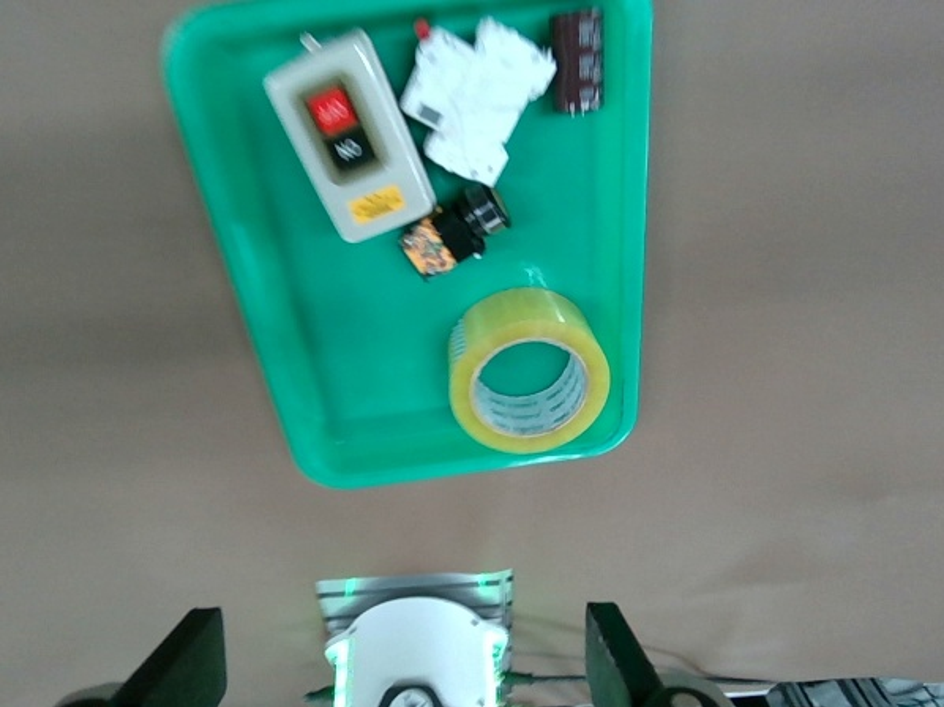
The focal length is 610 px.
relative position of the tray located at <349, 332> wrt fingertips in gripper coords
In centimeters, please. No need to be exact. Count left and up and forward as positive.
+6, +8, +29
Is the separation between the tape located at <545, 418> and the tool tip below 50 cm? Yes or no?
yes
